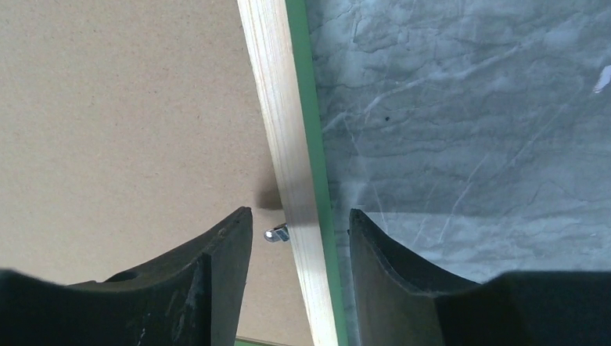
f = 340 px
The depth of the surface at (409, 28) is 4 inches.
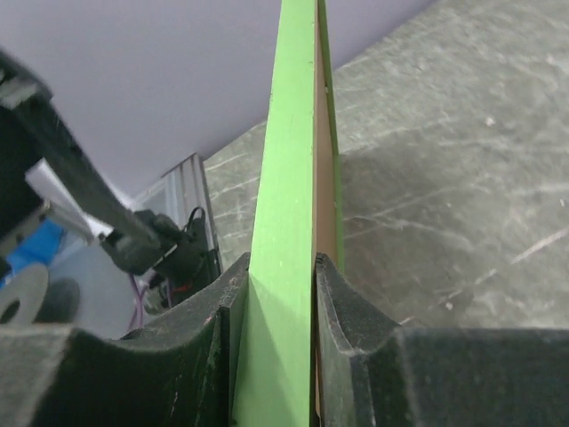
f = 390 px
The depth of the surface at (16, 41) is 24 inches.
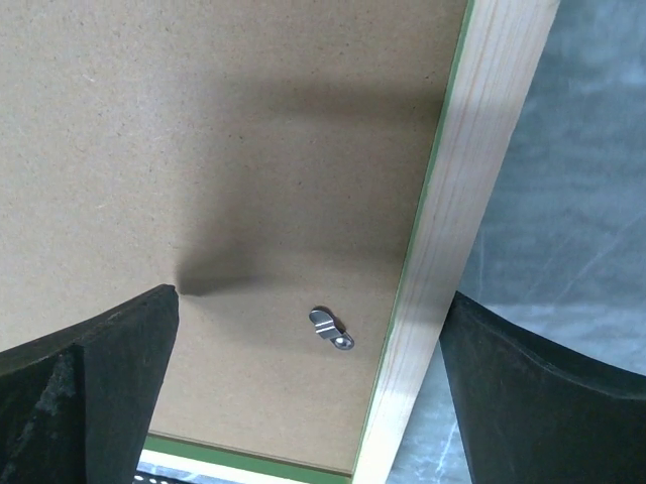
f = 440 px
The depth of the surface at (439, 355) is 7 inches.
